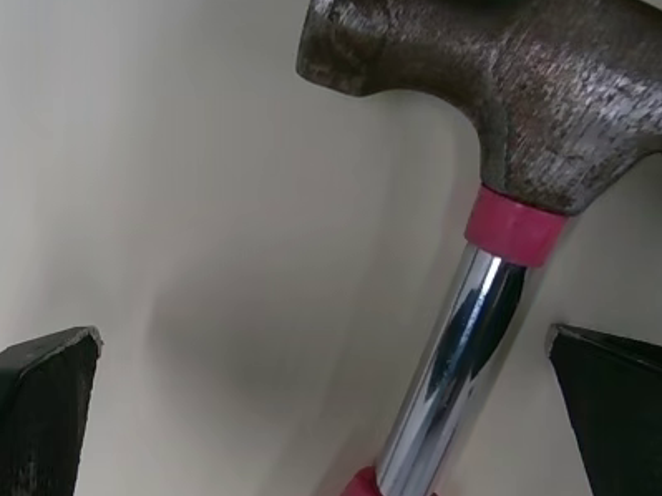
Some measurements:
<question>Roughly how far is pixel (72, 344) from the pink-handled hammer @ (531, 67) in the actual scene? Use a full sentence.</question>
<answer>As the crow flies, pixel (72, 344) to the pink-handled hammer @ (531, 67) is 6.6cm.</answer>
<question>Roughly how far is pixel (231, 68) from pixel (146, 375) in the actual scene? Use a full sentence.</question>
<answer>As the crow flies, pixel (231, 68) to pixel (146, 375) is 5.3cm.</answer>
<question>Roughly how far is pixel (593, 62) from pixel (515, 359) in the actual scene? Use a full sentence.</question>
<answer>As the crow flies, pixel (593, 62) to pixel (515, 359) is 4.5cm.</answer>
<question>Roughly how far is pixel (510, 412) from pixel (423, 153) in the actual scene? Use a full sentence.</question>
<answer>As the crow flies, pixel (510, 412) to pixel (423, 153) is 4.3cm.</answer>
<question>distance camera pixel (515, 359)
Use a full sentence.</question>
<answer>Pixel (515, 359) appears at a camera distance of 10.2cm.</answer>
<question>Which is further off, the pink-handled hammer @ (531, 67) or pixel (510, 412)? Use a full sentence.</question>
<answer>When the pink-handled hammer @ (531, 67) and pixel (510, 412) are compared by camera distance, the farther is pixel (510, 412).</answer>
